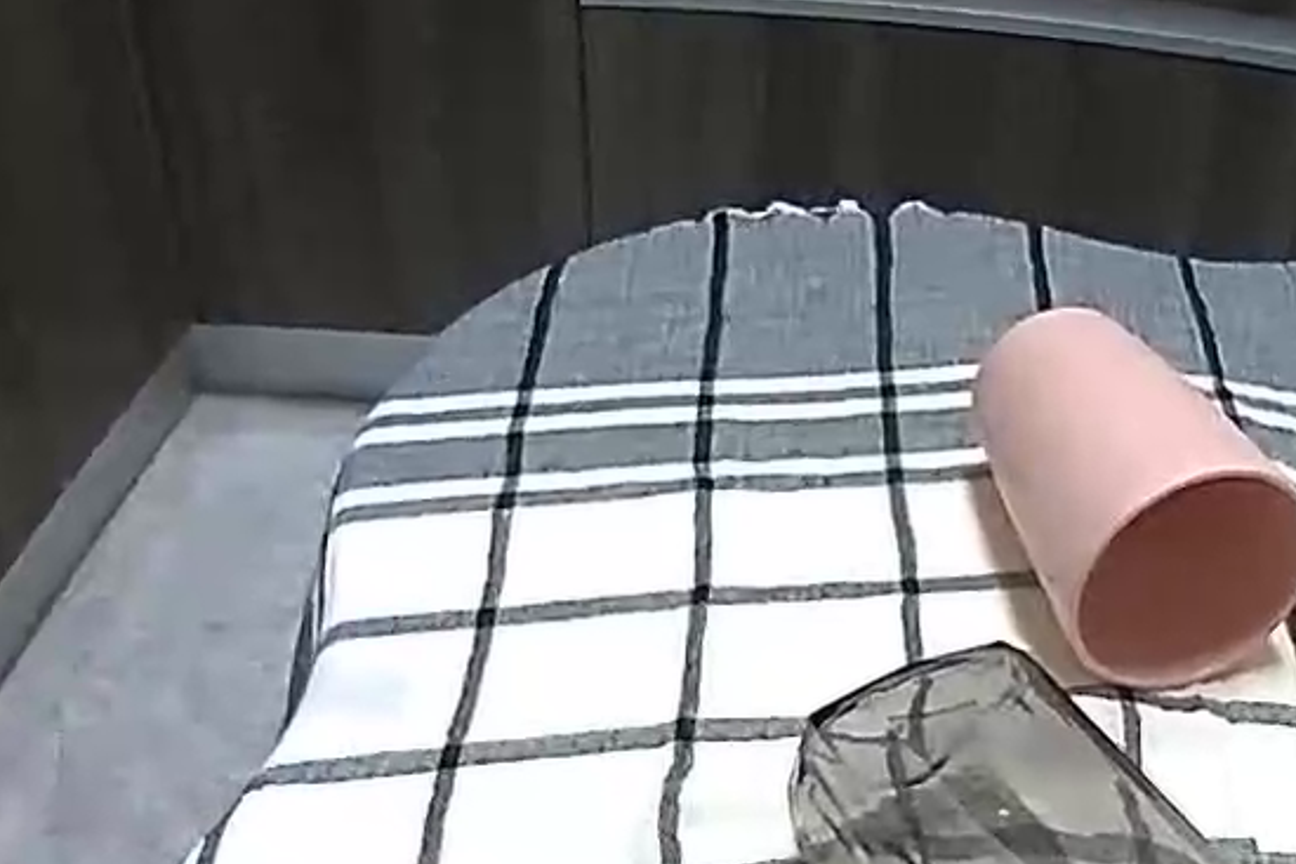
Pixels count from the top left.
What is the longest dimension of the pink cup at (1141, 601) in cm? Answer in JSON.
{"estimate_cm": 11.5}
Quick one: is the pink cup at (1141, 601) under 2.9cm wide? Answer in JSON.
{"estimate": false}
